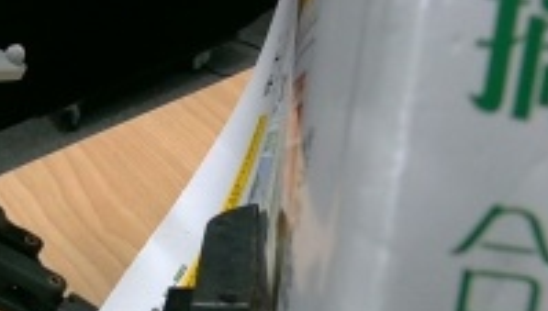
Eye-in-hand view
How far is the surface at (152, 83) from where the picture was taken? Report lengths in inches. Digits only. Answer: 63.5
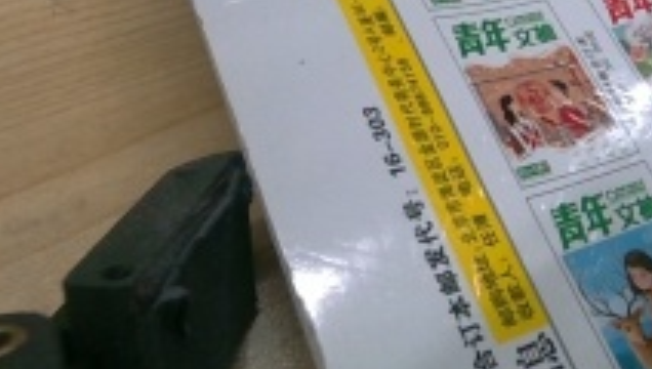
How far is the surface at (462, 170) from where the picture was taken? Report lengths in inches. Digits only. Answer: 3.7
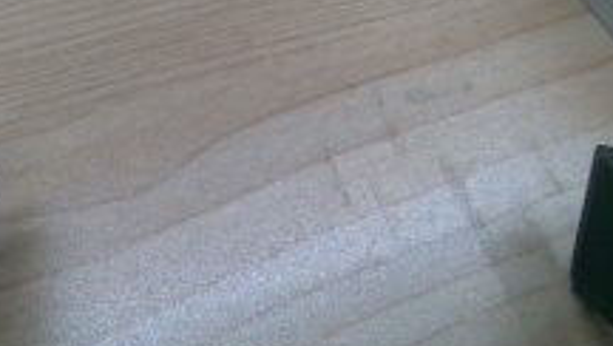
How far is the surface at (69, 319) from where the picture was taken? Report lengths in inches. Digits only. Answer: 3.7
